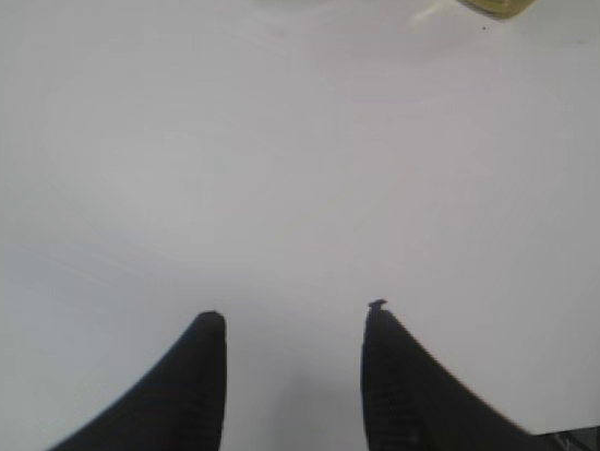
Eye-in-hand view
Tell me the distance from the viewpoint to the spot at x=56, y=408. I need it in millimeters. Roughly 300 mm from the viewpoint.
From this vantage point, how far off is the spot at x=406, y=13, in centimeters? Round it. That's 34 cm.
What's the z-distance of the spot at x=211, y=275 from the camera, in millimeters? The camera is 316 mm from the spot at x=211, y=275.
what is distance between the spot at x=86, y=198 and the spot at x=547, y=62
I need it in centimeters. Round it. 30 cm
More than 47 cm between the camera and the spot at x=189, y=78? Nope
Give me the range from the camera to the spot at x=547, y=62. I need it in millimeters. Roughly 352 mm from the viewpoint.
